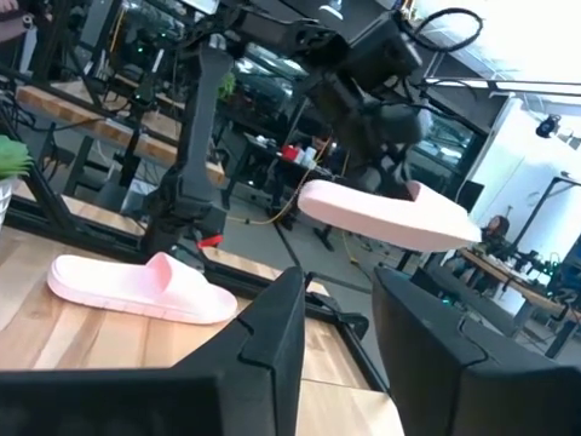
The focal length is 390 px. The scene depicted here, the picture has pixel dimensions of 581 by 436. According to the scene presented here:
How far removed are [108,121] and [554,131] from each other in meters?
4.759

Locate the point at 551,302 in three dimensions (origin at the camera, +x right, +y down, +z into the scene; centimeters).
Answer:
(203.3, 65.6, 294.0)

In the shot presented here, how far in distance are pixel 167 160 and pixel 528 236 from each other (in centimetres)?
389.4

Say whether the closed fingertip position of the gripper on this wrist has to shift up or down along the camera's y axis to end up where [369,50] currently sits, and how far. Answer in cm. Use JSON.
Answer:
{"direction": "up", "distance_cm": 20.2}

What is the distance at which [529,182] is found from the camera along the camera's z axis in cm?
444.8

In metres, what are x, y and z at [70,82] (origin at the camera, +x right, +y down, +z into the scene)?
(-1.071, -0.660, 1.962)

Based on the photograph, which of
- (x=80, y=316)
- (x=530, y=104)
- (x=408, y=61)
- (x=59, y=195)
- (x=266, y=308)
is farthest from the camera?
(x=530, y=104)

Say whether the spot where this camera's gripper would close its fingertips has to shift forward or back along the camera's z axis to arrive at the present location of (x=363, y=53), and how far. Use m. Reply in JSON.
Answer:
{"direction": "forward", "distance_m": 0.322}

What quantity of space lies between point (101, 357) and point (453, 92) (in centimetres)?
502.4

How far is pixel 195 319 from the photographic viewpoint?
22.16 inches

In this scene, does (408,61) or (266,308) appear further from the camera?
(408,61)

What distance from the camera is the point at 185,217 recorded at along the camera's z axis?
644mm

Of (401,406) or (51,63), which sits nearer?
(401,406)

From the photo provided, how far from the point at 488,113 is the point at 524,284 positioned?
239.5cm

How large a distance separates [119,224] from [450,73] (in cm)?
481.2

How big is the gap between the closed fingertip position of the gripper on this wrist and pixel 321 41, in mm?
426

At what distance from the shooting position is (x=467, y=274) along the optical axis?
3.596 m

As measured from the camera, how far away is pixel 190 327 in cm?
55.5

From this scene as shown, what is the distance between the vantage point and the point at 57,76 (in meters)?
1.821

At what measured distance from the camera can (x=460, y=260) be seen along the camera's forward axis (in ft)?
12.250

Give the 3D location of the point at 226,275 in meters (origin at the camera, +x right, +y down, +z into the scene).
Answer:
(-0.116, 0.106, 0.734)

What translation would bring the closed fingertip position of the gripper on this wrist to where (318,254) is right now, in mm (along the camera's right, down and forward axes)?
(313, 401, 4364)

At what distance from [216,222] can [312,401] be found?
35.2 centimetres

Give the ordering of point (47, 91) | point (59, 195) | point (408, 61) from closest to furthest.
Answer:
point (408, 61), point (59, 195), point (47, 91)

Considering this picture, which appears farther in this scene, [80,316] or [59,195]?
[59,195]

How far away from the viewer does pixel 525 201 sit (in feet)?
14.530

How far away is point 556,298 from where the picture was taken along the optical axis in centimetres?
308.4
